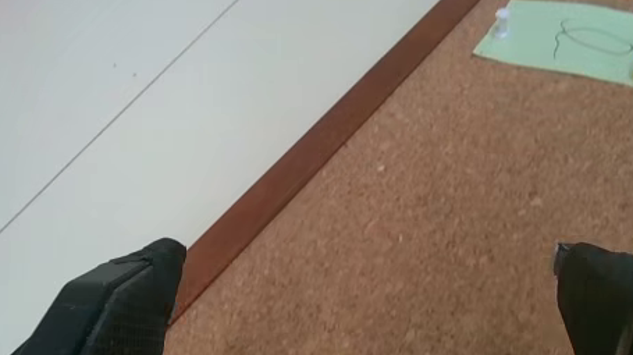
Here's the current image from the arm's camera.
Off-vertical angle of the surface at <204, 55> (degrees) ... 90
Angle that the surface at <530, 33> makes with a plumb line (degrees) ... 88
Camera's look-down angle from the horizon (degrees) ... 44
